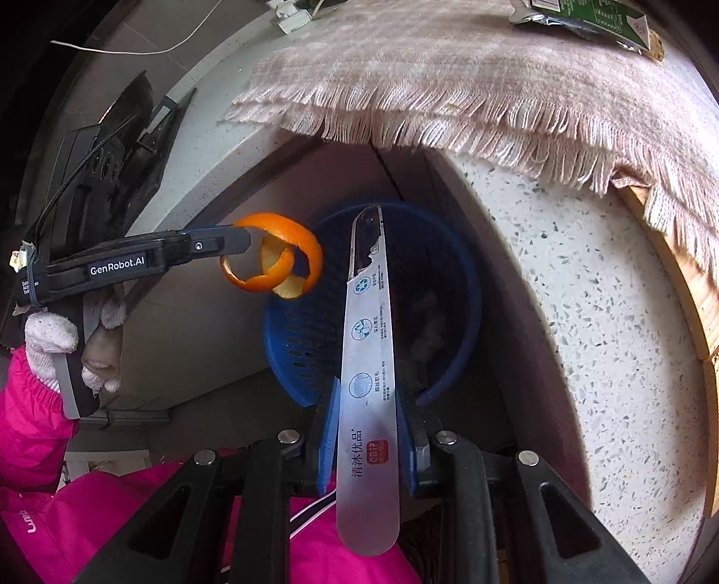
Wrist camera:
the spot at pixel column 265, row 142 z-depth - 20.4 centimeters
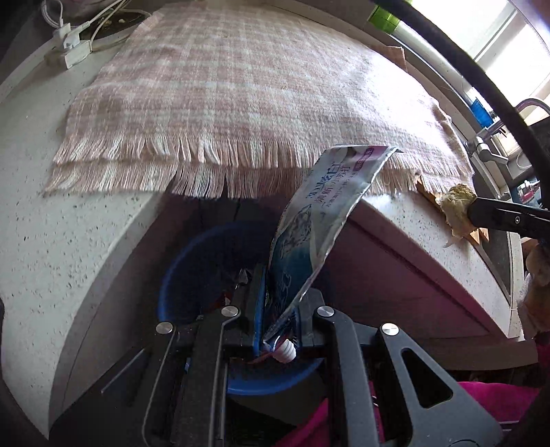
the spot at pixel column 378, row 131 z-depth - 20.0 centimeters
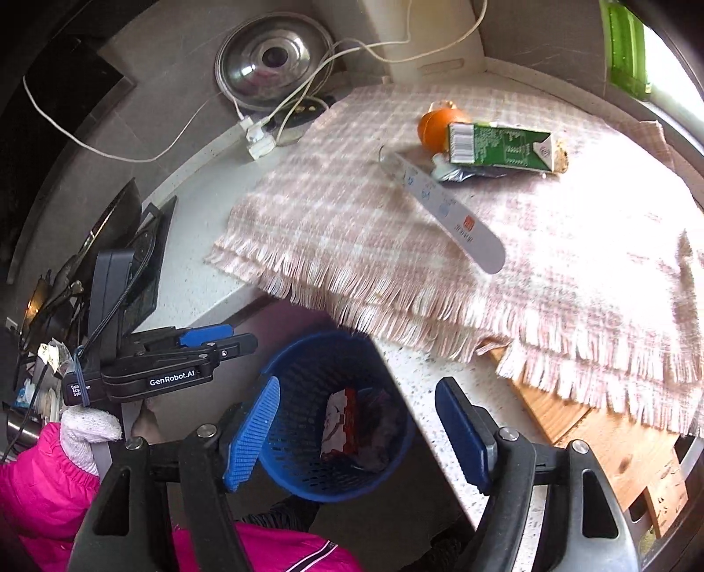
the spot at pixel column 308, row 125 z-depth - 47.4 centimeters
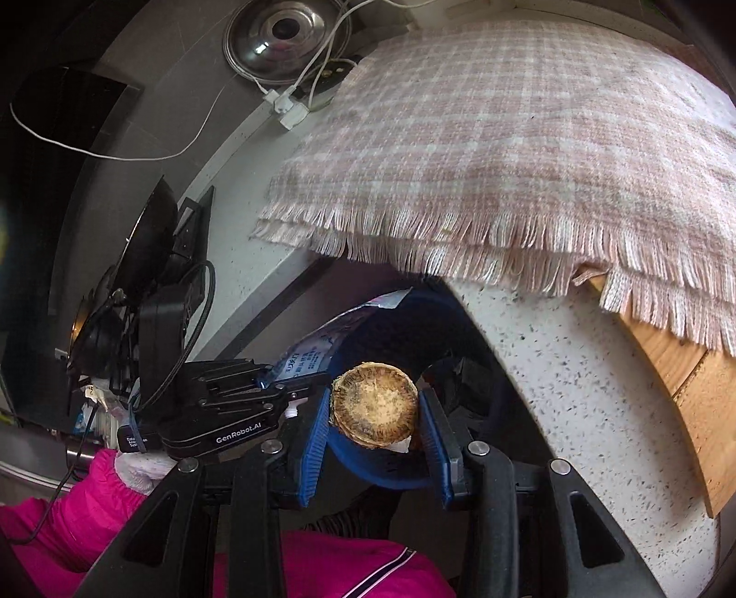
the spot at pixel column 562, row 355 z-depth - 12.6 centimeters
